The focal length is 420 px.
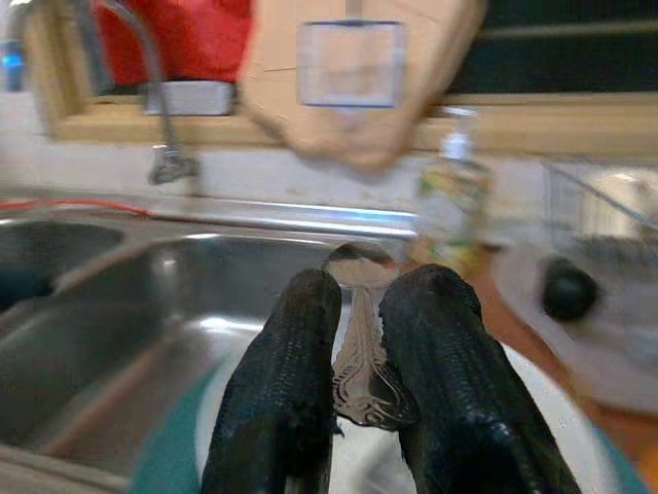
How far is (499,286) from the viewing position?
1.322 feet

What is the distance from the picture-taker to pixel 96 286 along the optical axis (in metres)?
0.504

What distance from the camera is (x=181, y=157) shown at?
0.627m

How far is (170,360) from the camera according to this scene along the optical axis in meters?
0.557

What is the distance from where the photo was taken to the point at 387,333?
88 millimetres

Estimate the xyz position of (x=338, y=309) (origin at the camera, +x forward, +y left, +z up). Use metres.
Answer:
(0.090, -0.002, -0.014)

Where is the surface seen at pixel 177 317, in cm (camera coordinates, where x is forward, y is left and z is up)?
(59.6, 21.8, -10.6)

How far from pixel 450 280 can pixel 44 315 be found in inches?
19.31

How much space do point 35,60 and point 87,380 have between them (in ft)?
1.799

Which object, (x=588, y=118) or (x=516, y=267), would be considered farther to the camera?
(x=588, y=118)

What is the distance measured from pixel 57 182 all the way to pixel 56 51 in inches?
8.96

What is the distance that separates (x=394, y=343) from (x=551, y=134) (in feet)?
1.709

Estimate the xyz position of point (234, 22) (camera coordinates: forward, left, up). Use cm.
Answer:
(58.8, 13.3, 31.6)

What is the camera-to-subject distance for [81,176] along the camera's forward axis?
750mm

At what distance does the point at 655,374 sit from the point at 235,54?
610mm

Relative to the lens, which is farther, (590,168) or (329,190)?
(329,190)

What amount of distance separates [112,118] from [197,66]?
19.0cm

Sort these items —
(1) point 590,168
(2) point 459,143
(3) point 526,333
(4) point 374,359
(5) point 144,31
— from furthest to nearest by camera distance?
(5) point 144,31 > (1) point 590,168 > (2) point 459,143 > (3) point 526,333 > (4) point 374,359

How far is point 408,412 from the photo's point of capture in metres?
0.075

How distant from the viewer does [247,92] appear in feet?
1.937

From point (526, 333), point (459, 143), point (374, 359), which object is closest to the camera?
point (374, 359)

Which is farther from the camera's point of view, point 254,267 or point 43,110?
point 43,110

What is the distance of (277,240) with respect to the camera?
561 mm
